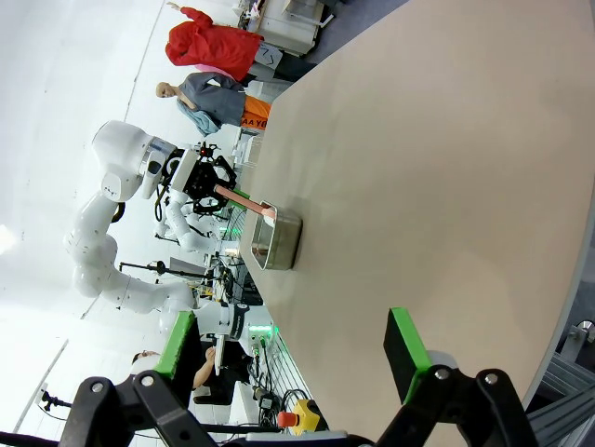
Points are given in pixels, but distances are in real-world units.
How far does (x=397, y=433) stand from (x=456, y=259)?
0.697ft

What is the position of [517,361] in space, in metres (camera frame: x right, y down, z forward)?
(0.151, 0.090, 0.186)

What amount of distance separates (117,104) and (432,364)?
15.400 ft

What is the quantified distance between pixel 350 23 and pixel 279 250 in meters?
2.963

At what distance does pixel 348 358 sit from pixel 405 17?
0.473 metres

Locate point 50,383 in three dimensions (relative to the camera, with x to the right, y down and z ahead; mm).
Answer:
(-2560, 1574, 2550)

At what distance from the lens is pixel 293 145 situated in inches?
32.26

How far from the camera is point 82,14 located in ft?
10.683

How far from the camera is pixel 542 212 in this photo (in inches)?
7.54

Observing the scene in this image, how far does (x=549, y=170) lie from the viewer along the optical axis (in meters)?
0.188

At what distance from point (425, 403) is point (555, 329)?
5.48 inches

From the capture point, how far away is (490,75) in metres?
0.249

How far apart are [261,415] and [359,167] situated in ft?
3.039

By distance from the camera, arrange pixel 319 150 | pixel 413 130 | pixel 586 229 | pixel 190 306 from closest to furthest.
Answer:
pixel 586 229 < pixel 413 130 < pixel 319 150 < pixel 190 306

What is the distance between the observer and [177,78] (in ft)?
12.928

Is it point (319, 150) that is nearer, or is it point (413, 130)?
point (413, 130)

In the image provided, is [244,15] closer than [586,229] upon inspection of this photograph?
No

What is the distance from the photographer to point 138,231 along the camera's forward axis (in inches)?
159.05

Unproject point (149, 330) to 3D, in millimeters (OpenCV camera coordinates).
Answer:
(-2090, 1392, 4271)

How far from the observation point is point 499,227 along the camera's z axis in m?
0.228

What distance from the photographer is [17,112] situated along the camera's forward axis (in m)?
3.239

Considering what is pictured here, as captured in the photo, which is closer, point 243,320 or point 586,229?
point 586,229

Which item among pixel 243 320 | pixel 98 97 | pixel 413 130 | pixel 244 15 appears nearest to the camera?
pixel 413 130
